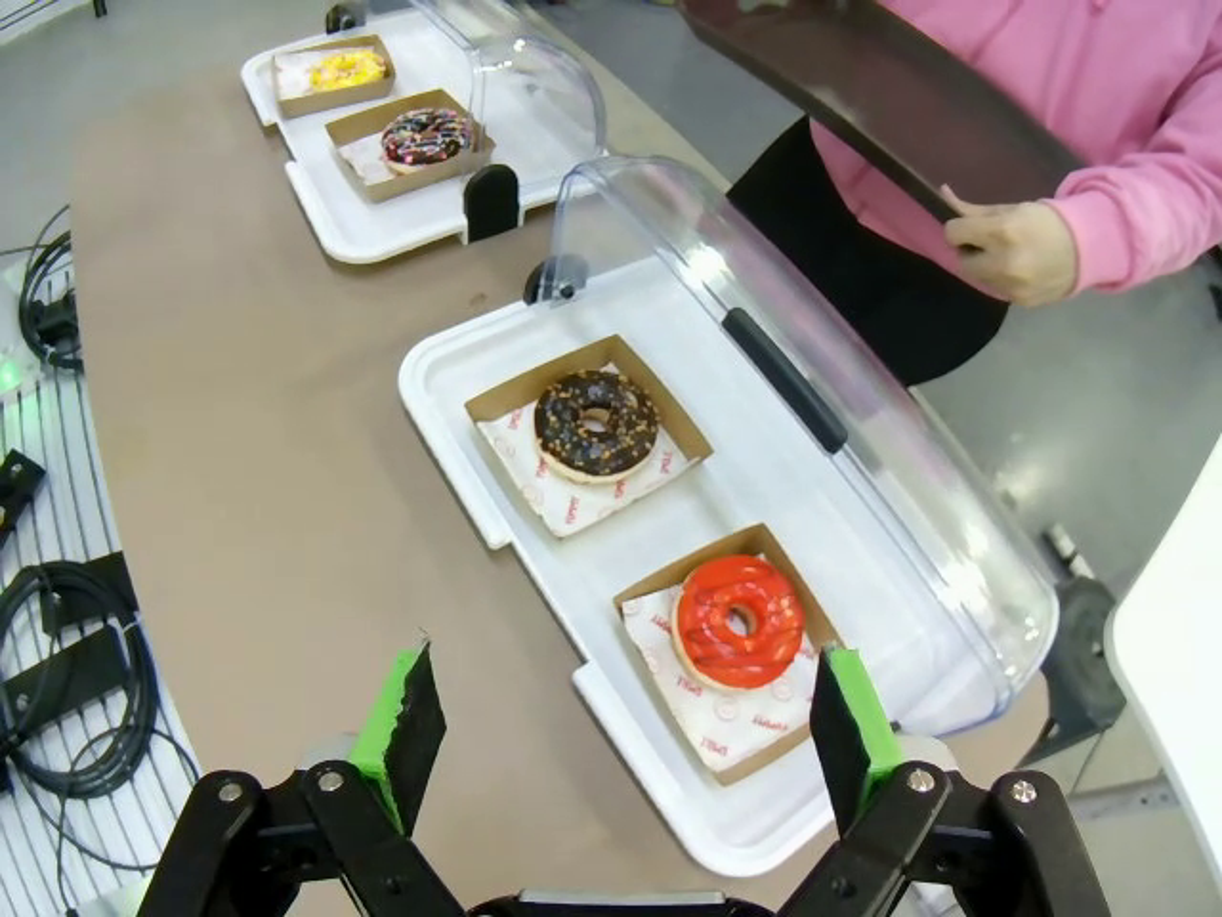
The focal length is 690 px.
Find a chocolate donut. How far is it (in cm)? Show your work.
Pixel: (596, 419)
Endpoints: (535, 426), (657, 426)
Span in pixels = 657 - 535 = 122 px
Physical span ~ 9.0 cm
Distance = focal length * physical span / span in pixels = 690 * 9.0 / 122 = 50.9 cm
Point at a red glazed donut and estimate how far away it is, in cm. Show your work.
Pixel: (732, 587)
Endpoints: (737, 556), (737, 688)
Span in pixels = 688 - 556 = 132 px
Physical span ~ 9.0 cm
Distance = focal length * physical span / span in pixels = 690 * 9.0 / 132 = 47.0 cm
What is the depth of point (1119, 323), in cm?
227.8
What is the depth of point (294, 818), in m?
0.087
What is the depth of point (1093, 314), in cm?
225.2
